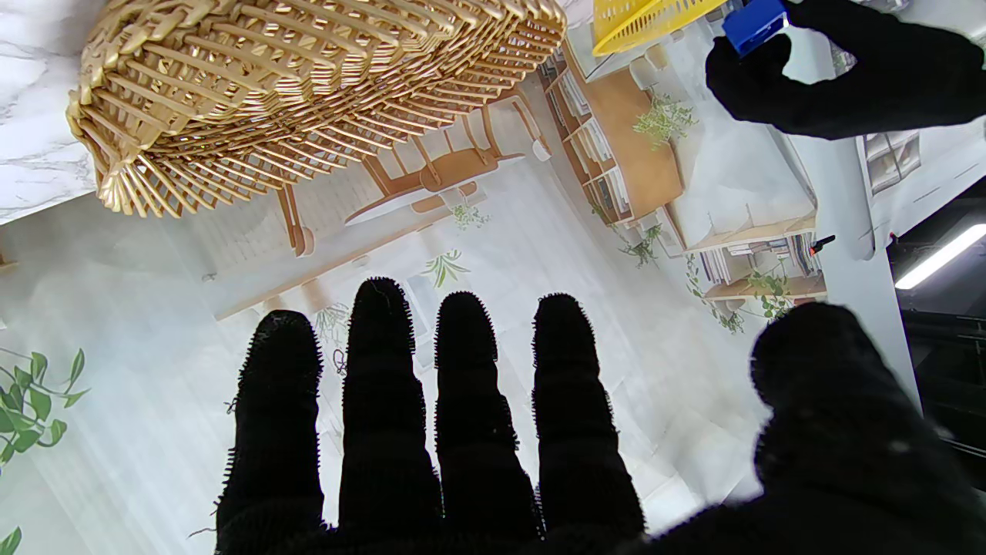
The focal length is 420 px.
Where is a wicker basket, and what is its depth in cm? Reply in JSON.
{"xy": [244, 93], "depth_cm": 17.8}
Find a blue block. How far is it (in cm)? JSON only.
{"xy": [751, 24], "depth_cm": 29.3}
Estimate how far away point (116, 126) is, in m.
0.185
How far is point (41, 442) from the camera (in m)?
0.521
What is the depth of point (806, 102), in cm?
28.7
